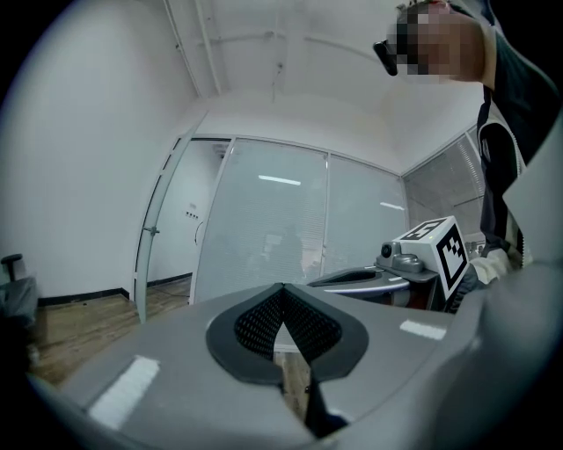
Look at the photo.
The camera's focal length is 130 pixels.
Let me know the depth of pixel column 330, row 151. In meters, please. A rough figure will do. 1.46 m
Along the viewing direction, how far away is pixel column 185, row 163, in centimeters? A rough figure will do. 139 cm
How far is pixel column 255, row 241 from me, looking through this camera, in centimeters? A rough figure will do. 122 cm
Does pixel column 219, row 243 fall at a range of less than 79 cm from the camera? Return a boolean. false
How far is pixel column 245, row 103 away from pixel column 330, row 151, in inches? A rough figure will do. 59 in
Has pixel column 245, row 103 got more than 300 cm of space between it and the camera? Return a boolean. false
